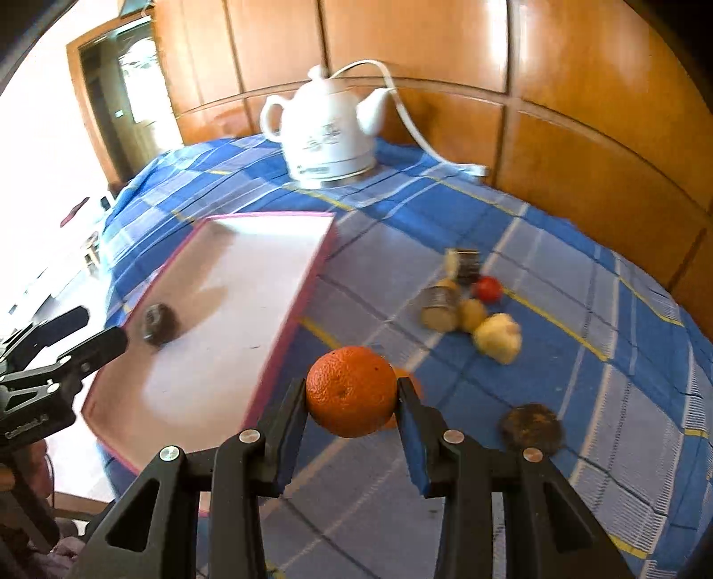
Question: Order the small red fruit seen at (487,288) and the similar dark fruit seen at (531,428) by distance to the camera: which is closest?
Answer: the similar dark fruit

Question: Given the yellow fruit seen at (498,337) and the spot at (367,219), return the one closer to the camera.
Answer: the yellow fruit seen at (498,337)

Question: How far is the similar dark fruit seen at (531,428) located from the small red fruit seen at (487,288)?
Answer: ~13 cm

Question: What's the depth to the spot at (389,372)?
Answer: ~11 cm

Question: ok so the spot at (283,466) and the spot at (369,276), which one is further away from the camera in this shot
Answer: the spot at (369,276)

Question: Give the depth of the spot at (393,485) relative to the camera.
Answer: ~15 cm

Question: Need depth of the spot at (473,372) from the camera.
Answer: ~20 cm

